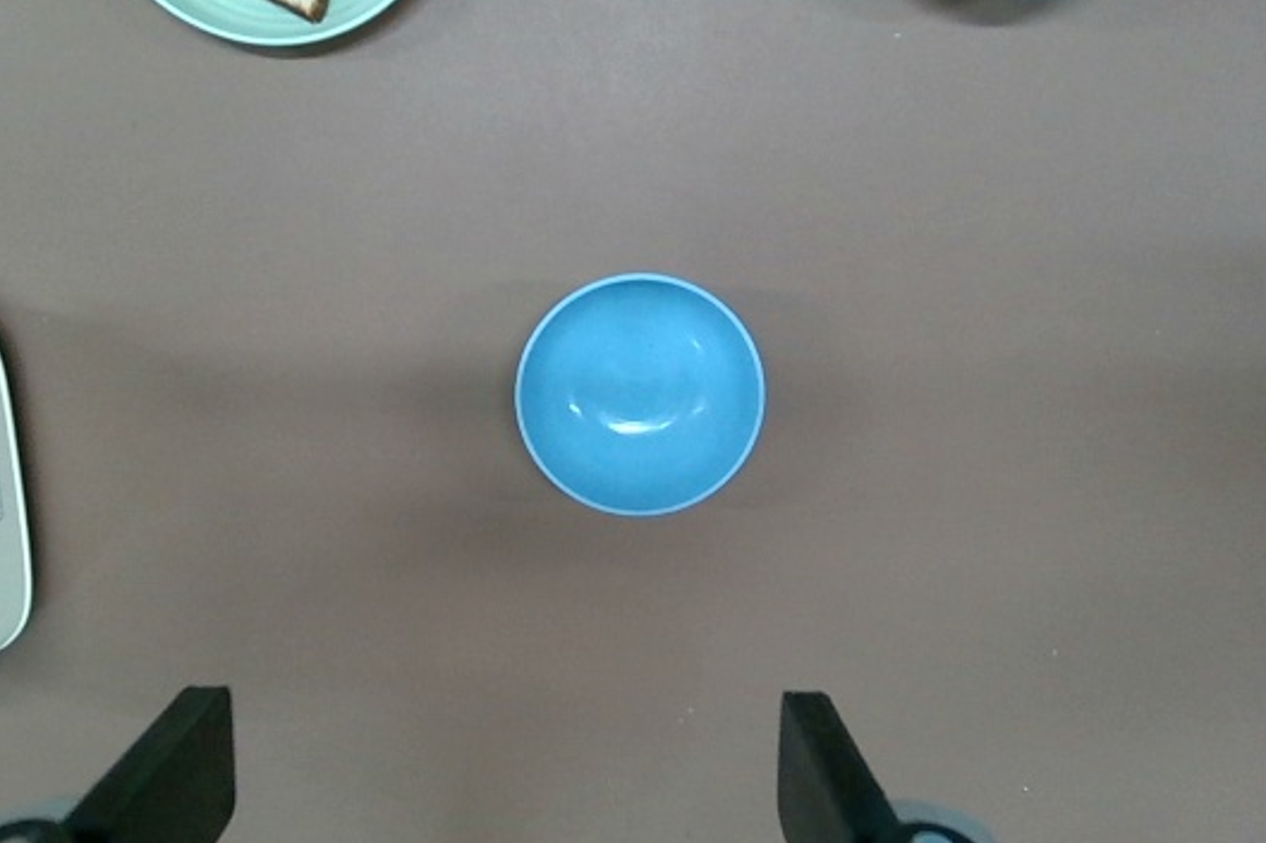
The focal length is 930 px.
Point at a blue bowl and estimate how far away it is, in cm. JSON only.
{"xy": [640, 386], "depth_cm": 55.1}
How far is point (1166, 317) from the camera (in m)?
0.55
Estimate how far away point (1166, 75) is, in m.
0.52
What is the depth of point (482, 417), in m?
0.56
